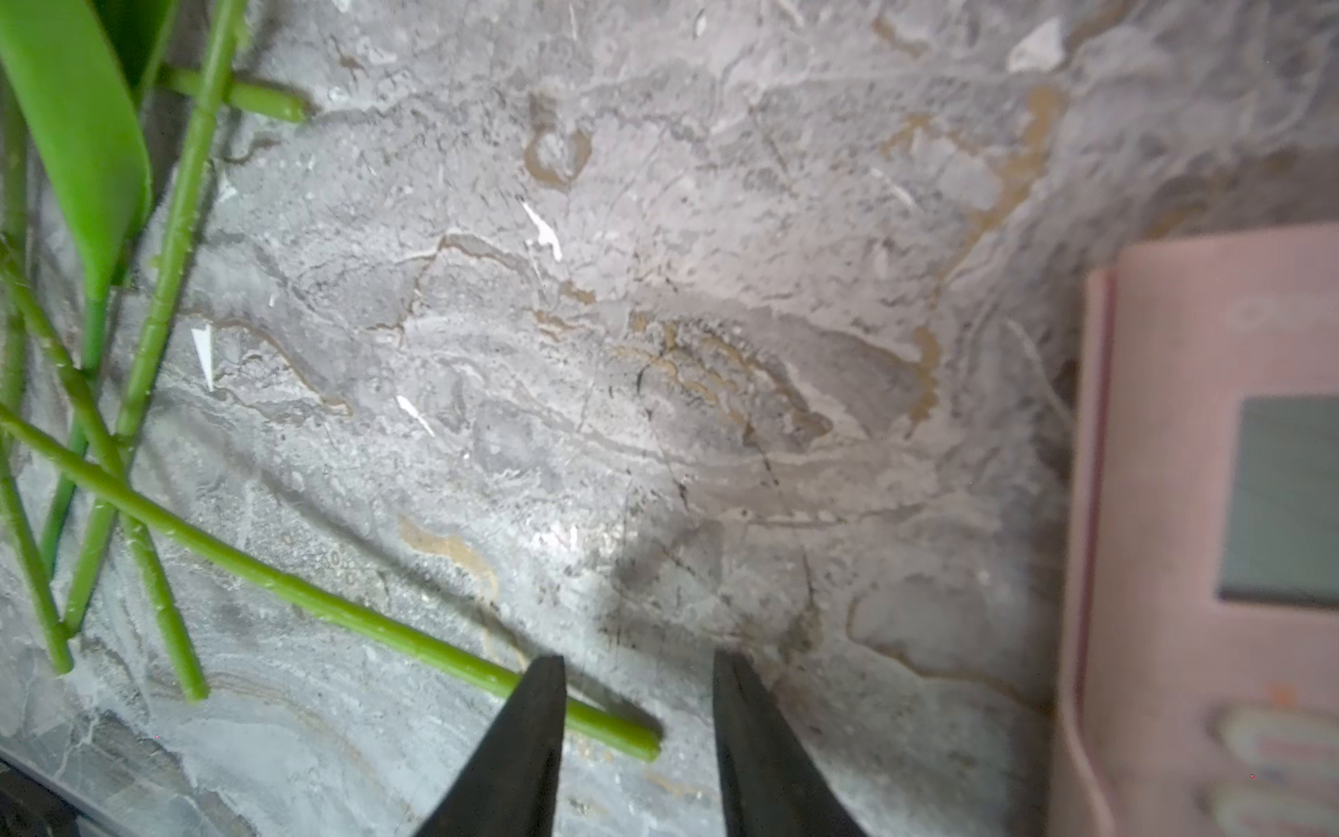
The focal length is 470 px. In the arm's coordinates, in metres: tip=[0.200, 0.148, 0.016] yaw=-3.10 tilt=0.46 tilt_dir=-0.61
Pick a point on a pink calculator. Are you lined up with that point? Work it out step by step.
Pink calculator: pixel (1197, 704)
Spot straight below the gripper: (662, 647)
Gap right in the picture ≈ 0.076 m
Gap up in the picture ≈ 0.024 m, after correcting for the viewing angle (in raw pixels, the point is below the landing spot)
Picture right, in the arm's axes = (cos(yaw), sin(yaw)) = (cos(-3.10), sin(-3.10)) = (-0.999, -0.042)
Picture up, in the arm's axes = (-sin(yaw), cos(yaw)) = (0.042, -0.999)
Move = gap right × picture right + gap up × picture up = 0.076 × (-0.999, -0.042) + 0.024 × (0.042, -0.999) = (-0.075, -0.027) m
New position = tip + move = (0.200, 0.148) + (-0.075, -0.027) = (0.125, 0.121) m
Distance to move = √((-0.075)² + (-0.027)²) = 0.080 m
Lined up (within 0.02 m)? 0.080 ≥ 0.02, so no
